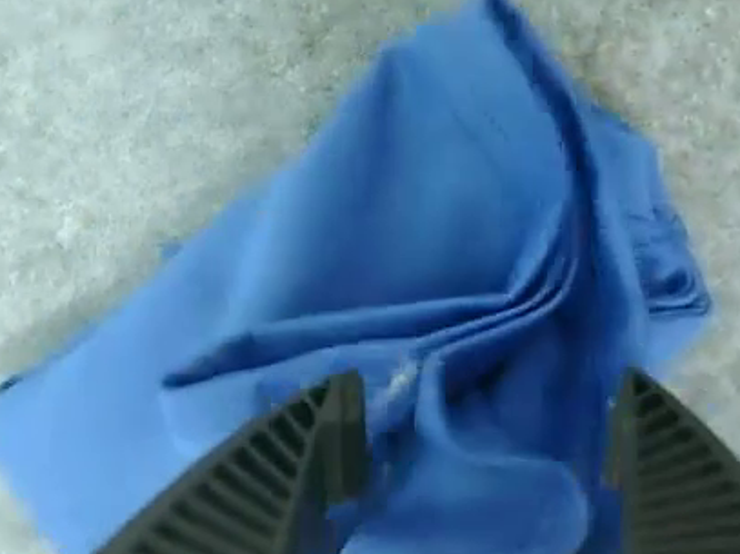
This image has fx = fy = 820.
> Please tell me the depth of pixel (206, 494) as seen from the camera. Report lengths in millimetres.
Around 103 millimetres
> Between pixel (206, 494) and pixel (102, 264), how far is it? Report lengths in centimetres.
Around 12.8 centimetres
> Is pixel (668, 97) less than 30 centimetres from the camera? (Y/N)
Y
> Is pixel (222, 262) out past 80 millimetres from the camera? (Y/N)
Y
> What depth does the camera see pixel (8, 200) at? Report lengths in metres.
Around 0.219 metres
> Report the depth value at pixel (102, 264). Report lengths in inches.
Around 8.6 inches
